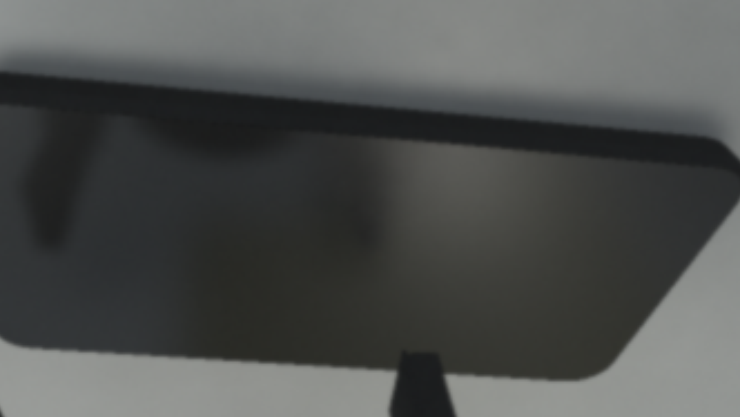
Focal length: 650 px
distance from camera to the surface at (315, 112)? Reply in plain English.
Roughly 108 mm from the viewpoint.

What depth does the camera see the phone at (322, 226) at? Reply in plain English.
Around 122 mm.

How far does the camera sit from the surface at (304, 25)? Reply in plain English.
It's about 102 mm away.

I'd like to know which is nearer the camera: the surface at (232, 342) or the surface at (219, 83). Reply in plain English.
The surface at (219, 83), I think.

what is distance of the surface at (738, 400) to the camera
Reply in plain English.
I'd estimate 200 mm.

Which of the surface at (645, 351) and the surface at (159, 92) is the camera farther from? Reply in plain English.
The surface at (645, 351), it's more distant.

